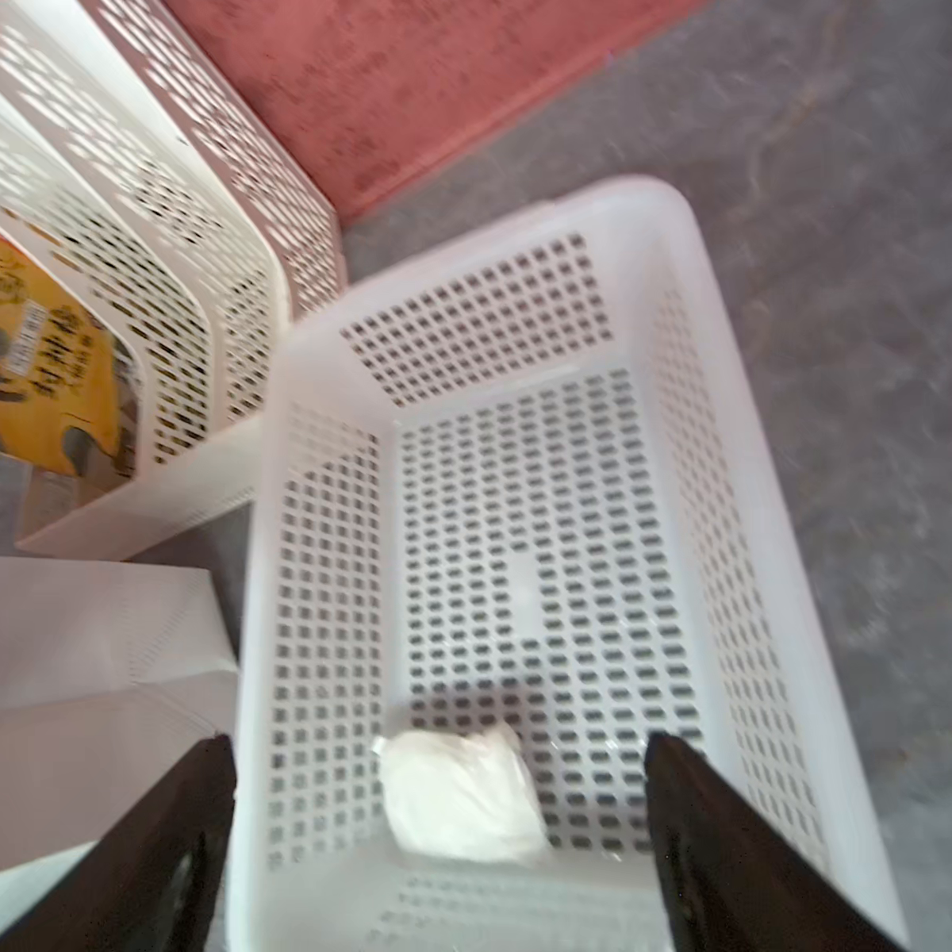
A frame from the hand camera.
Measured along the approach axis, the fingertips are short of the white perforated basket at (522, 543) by 9.0 in.
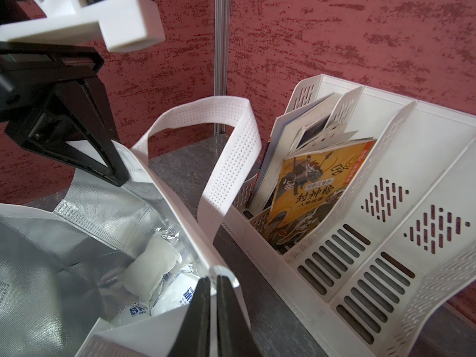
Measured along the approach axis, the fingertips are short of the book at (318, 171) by 8.5 in.
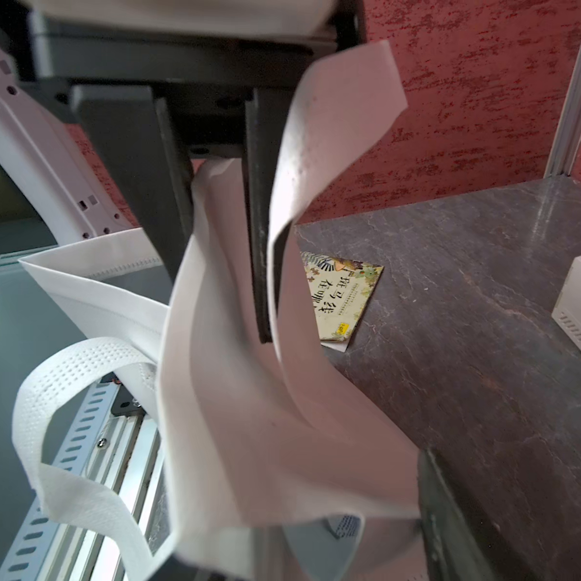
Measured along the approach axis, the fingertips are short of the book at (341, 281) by 15.6 in.
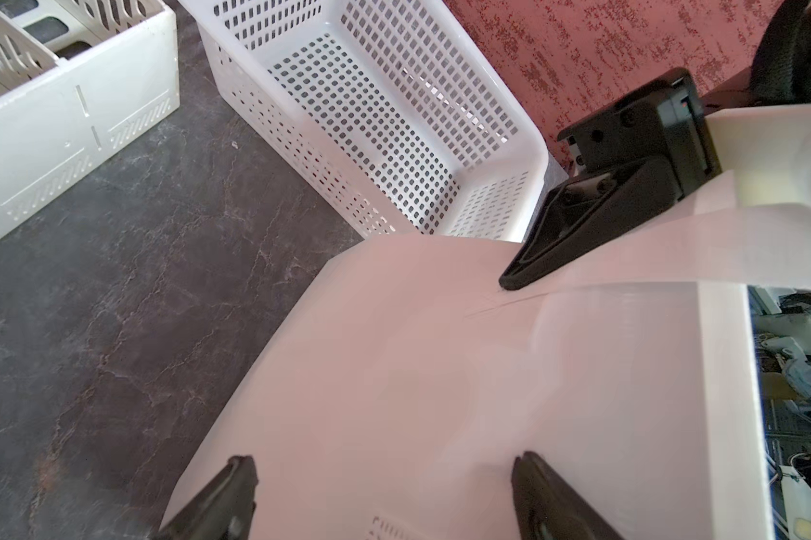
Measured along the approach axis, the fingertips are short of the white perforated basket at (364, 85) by 16.3 in.
